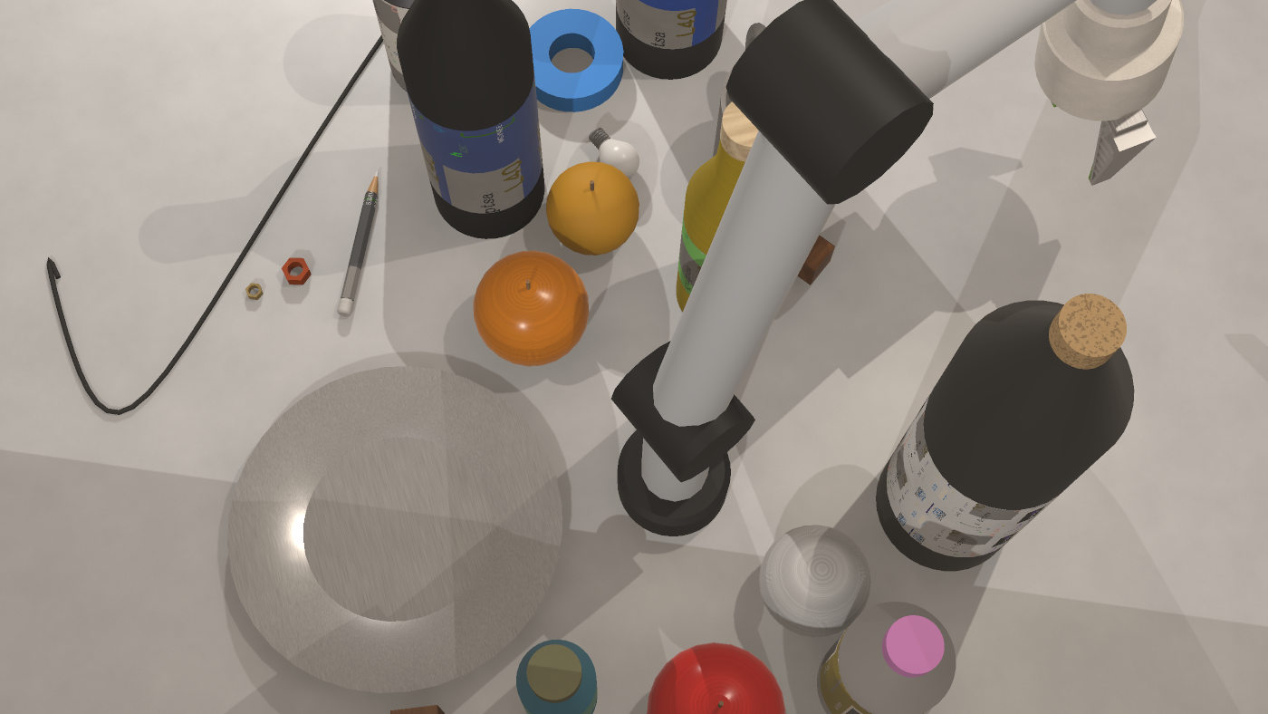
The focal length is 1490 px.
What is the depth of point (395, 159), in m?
1.03
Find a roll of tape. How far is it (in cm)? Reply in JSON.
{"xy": [582, 37], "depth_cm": 104.3}
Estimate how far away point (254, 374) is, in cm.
97.2
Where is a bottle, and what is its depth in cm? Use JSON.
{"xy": [557, 680], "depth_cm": 81.1}
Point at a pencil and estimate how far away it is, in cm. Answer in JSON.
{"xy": [359, 249], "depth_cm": 99.4}
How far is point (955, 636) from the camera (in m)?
0.92
